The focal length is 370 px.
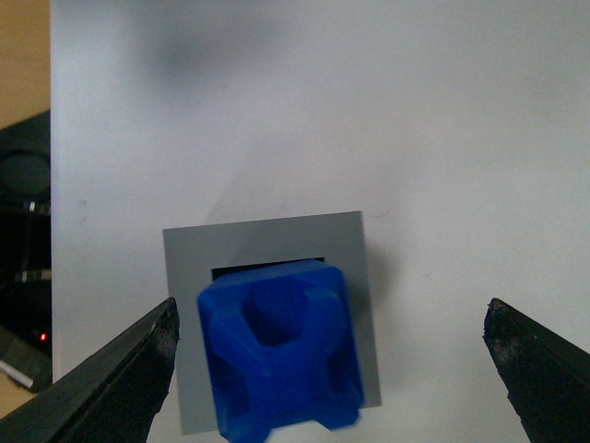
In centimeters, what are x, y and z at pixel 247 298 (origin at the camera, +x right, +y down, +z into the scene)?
(-1.4, 2.1, 10.6)

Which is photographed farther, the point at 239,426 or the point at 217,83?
the point at 217,83

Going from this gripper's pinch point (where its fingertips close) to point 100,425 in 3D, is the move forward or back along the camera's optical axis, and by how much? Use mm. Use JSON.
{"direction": "back", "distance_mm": 32}

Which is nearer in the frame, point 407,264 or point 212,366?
point 212,366

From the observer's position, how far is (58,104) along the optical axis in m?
0.249

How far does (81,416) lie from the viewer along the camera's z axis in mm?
63

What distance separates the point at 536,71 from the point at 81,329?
382 mm

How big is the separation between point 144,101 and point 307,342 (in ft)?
0.747

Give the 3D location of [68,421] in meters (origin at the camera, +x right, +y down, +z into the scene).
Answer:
(-0.038, 0.032, 0.060)

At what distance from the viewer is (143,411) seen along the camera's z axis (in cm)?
8.2

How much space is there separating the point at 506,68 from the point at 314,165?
0.567 feet

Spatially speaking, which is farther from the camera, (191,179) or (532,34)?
(532,34)

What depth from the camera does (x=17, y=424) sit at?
2.36 inches

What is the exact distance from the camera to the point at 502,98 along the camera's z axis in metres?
0.282

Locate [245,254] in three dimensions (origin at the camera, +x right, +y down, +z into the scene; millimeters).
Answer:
(-23, 13, 167)

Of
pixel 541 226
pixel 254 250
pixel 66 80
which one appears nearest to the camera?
pixel 254 250

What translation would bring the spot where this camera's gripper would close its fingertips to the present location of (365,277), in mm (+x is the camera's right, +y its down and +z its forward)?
(25, 2, 72)

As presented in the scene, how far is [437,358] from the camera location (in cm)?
25.9

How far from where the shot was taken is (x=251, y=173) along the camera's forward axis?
0.845 feet

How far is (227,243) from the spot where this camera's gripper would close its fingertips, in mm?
78

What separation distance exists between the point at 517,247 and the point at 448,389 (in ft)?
0.378

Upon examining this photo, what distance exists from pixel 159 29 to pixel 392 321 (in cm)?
26.6

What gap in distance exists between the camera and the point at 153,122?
0.255m

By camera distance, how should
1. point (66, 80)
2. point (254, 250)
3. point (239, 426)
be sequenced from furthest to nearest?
point (66, 80)
point (254, 250)
point (239, 426)

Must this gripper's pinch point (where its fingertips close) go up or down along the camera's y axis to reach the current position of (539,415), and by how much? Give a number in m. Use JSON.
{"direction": "down", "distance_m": 0.020}

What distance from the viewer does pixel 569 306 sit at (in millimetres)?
271
